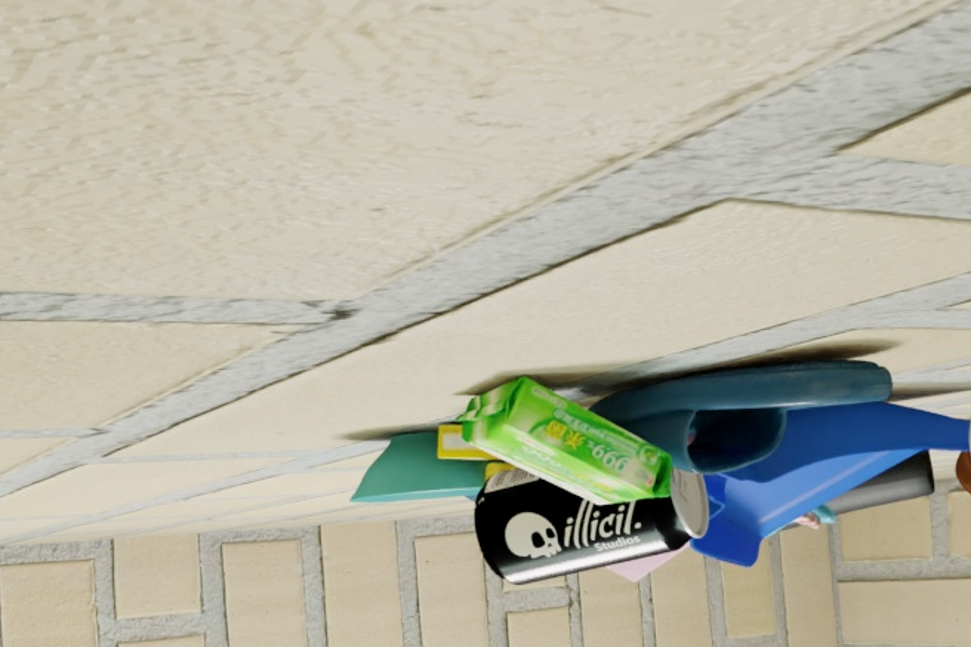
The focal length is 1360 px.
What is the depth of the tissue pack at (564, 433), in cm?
78.8
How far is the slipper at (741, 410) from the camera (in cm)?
80.8
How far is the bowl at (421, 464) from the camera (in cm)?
103.3
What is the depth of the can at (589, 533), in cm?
92.7
